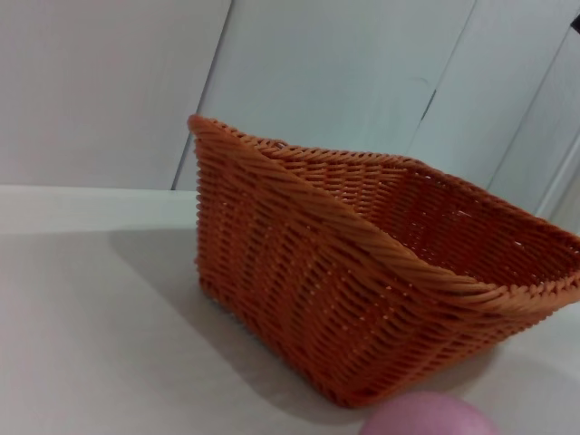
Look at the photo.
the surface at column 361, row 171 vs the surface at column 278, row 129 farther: The surface at column 278, row 129.
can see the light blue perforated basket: No.
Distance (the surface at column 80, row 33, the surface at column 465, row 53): 54 centimetres.
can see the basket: Yes.
